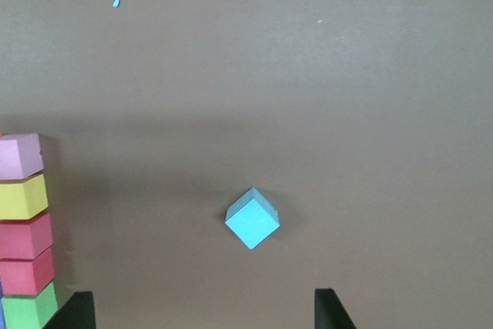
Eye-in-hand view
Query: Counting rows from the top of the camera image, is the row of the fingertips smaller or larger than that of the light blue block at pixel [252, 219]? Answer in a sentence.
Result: The row number is larger for the fingertips.
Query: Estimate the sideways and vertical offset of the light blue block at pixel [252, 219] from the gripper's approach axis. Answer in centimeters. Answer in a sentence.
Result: Aligning the claw with the light blue block at pixel [252, 219] in the gripper frame takes 4.8 centimeters to the right and 7.6 centimeters down.
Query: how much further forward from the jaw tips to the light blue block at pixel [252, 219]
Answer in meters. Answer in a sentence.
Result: For the fingertips to be even with the light blue block at pixel [252, 219], the arm must advance 0.387 meters.
